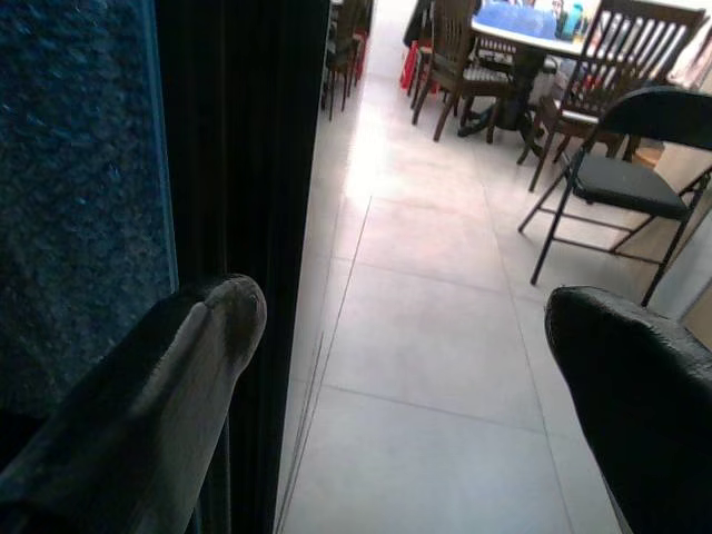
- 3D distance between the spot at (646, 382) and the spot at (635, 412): 0.6 centimeters
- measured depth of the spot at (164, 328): 7.0 centimeters
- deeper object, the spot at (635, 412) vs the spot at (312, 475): the spot at (312, 475)
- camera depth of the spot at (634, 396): 7.2 centimeters
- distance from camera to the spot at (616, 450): 7.8 centimeters
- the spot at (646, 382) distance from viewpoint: 7.0 centimeters
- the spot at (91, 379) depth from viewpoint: 6.1 centimeters
